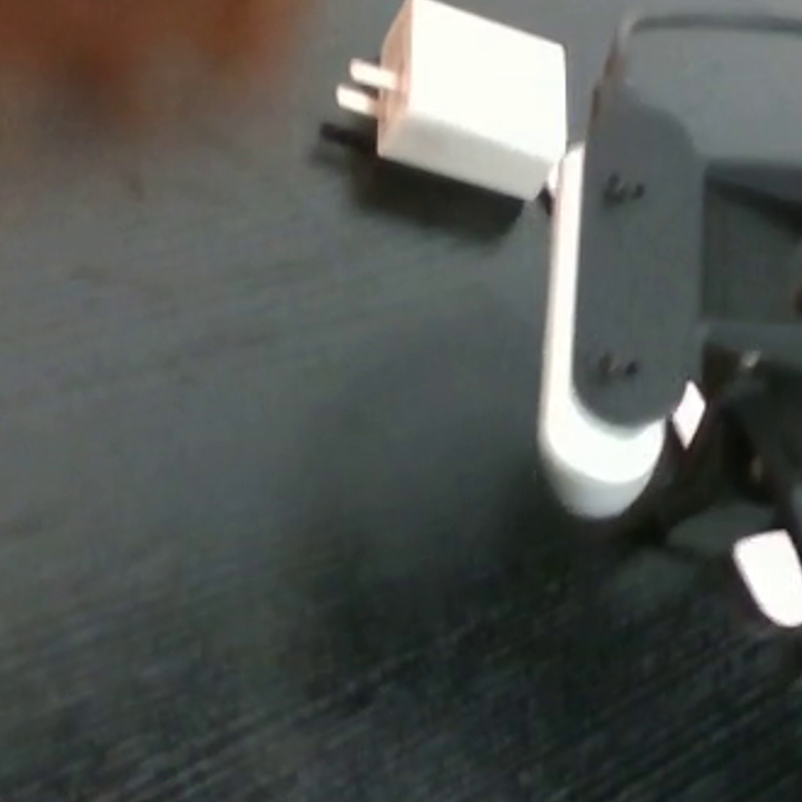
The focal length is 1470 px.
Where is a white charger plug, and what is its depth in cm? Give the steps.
Location: (457, 93)
Edges: (432, 173), (487, 17)
Span in pixels = sqrt((487 - 432)**2 + (173 - 17)**2) = 165 px
Real span ~ 5.1 cm
Distance = focal length * real span / span in pixels = 1470 * 5.1 / 165 = 45.4 cm
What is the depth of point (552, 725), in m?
0.403
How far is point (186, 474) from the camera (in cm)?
38.6
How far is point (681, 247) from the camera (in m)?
0.316
